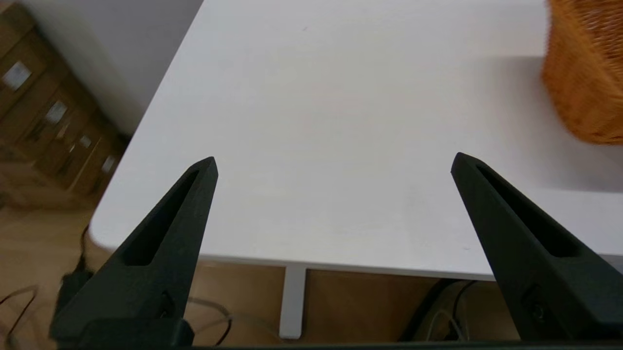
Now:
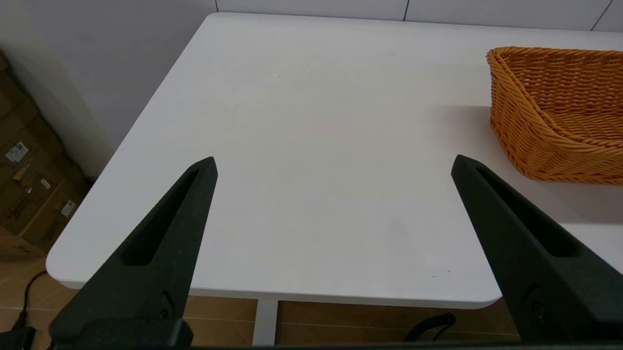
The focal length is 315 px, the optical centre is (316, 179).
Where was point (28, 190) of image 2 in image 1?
[71, 148]
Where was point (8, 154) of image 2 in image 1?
[48, 115]
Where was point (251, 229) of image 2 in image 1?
[278, 197]
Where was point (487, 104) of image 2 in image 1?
[540, 54]
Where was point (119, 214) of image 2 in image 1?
[150, 181]
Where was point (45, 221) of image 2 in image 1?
[89, 177]
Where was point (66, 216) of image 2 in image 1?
[107, 172]
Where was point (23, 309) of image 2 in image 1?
[81, 254]
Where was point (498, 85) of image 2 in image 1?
[554, 33]
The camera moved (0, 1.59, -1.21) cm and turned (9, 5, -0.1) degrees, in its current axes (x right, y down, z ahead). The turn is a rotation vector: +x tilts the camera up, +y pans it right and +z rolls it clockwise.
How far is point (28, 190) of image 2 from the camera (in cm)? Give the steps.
Match in image 1: (71, 148)
Lens distortion: small
Corrected for the turn = (71, 148) rotated by (-9, -5, 0.1) degrees = (25, 197)
Parallax in y = 197 − 190 = 7 px, too small to triangulate
Depth by eye ≈ 90.1 cm
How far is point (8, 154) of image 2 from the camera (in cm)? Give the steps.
Match in image 1: (48, 115)
Lens distortion: small
Corrected for the turn = (48, 115) rotated by (-9, -5, 0.1) degrees = (3, 162)
Parallax in y = 162 − 154 = 8 px, too small to triangulate
Depth by eye ≈ 82.6 cm
